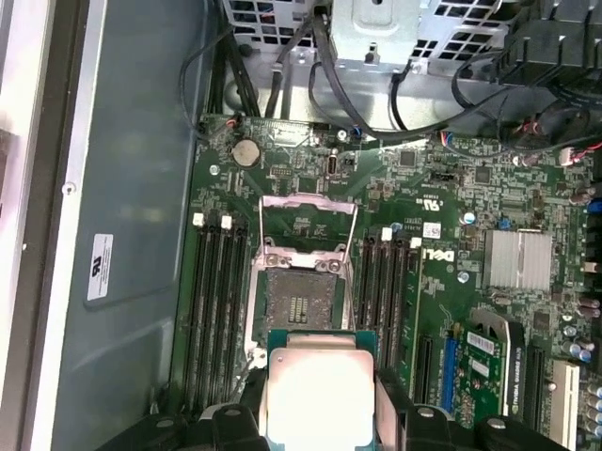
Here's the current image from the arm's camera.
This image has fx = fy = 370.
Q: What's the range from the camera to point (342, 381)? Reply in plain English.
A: 14.6 centimetres or so.
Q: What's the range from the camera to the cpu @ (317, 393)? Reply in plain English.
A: 14.6 centimetres or so.
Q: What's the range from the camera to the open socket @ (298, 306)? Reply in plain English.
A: 27.7 centimetres or so.
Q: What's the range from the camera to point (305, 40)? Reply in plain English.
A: 28.9 centimetres or so.
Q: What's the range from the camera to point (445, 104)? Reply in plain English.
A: 30.0 centimetres or so.
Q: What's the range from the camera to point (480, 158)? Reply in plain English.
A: 28.2 centimetres or so.
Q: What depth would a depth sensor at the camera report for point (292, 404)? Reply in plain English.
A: Depth: 14.6 centimetres.
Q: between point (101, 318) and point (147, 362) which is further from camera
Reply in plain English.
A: point (147, 362)
